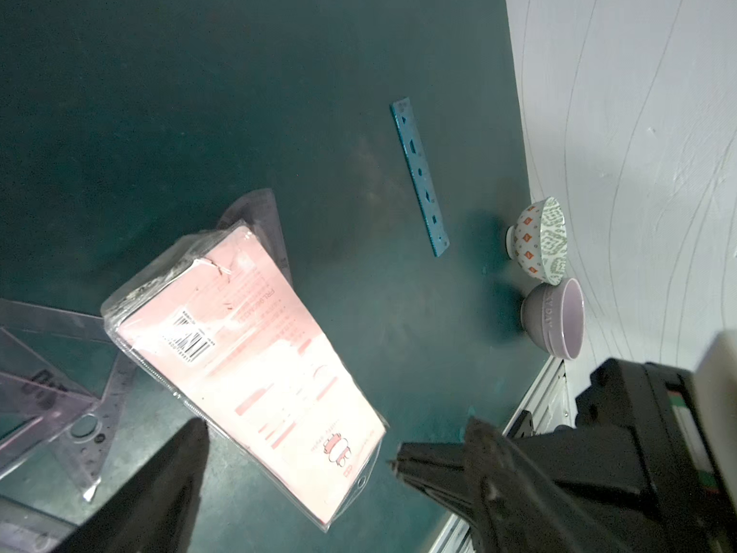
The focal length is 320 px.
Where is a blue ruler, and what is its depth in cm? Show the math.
Location: (418, 164)
Opposite edges: (399, 101), (443, 251)
Apparent span = √((443 - 399)² + (251 - 101)²) = 156 px
Real span ≈ 15.6 cm
Depth = focal length × real span / apparent span = 320 × 15.6 / 156 = 32.0 cm
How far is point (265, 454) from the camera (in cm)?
17.6
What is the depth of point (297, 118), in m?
0.238
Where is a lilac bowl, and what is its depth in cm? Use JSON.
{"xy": [552, 314], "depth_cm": 45.2}
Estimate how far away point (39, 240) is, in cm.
14.4
